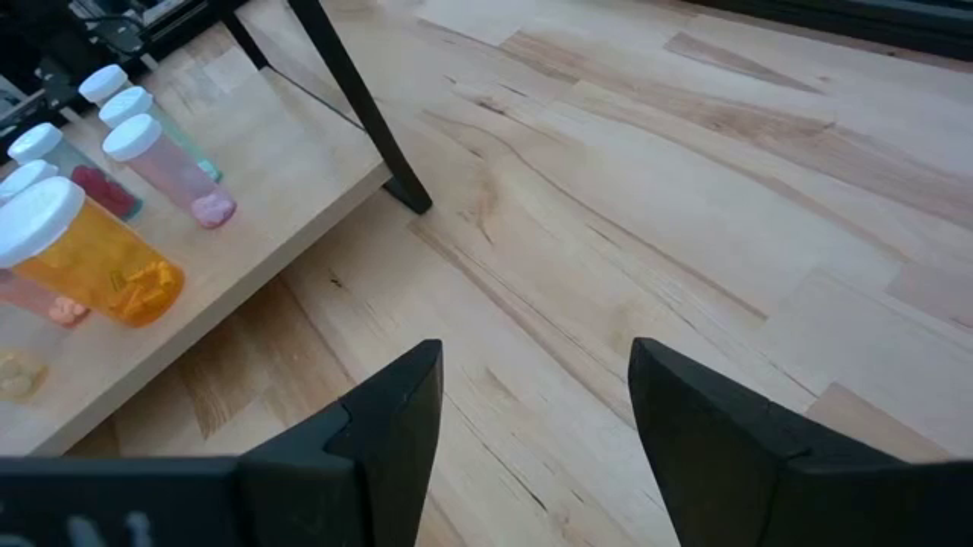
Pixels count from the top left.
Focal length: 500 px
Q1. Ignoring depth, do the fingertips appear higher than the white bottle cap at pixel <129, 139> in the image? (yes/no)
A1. No.

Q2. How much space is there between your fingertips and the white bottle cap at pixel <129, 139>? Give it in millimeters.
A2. Looks like 237 millimetres.

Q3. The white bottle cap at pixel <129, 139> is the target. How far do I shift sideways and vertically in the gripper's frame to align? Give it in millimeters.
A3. Move 183 millimetres left and 34 millimetres up.

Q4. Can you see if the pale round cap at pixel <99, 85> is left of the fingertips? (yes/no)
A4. yes

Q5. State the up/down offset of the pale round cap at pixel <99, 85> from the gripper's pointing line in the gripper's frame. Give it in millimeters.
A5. Looks like 59 millimetres up.

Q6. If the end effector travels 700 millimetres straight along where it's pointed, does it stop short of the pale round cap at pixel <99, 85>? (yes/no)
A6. no

